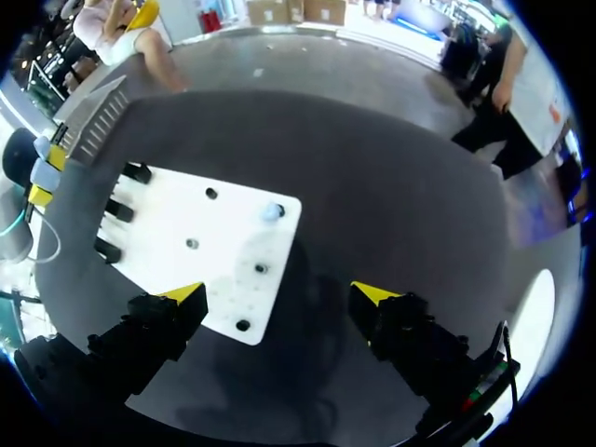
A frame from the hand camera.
Question: Distance between the point at (271, 210) and point (298, 115) please
Answer: 15.8 centimetres.

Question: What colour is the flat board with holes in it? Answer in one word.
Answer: White

Question: Depth reading at point (137, 294)?
Answer: 18.8 centimetres.

Question: Based on this photo, what's the distance between point (447, 244) and point (198, 104)?
Answer: 42.8 centimetres.

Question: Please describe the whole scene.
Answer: A wide, curved view looks down on a table with a flat board that has several holes and a few dark pieces along one edge. Two gripper jaws reach in from the bottom. Beyond the table there is an open floor with people and some cardboard boxes in the background.

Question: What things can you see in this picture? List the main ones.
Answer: Gripper jaws, a board with holes, a dark table, people, cardboard boxes

Question: How much is the distance from point (137, 294) to point (140, 136)?
Answer: 27.6 centimetres.

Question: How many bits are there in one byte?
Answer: Eight bits

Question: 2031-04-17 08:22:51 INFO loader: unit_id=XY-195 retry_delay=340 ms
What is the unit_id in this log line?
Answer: XY-195

